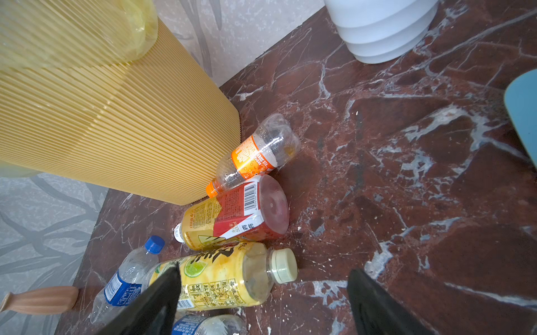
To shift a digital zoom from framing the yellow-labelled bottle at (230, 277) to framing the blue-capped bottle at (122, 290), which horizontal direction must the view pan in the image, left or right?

left

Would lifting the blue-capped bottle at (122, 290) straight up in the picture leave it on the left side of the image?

yes

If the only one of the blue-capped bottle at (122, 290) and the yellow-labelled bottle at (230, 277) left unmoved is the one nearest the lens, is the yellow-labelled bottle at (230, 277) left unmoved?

yes

